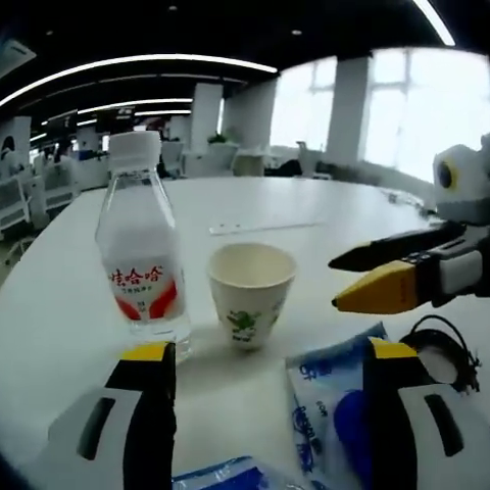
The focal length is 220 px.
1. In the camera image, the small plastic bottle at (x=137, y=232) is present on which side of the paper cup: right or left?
left
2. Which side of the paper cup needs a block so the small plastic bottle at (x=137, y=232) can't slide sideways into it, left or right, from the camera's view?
left
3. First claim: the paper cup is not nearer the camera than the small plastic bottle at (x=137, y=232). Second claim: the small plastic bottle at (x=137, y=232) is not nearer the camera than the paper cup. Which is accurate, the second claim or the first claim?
the first claim
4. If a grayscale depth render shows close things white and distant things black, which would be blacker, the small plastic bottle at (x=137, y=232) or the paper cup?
the paper cup
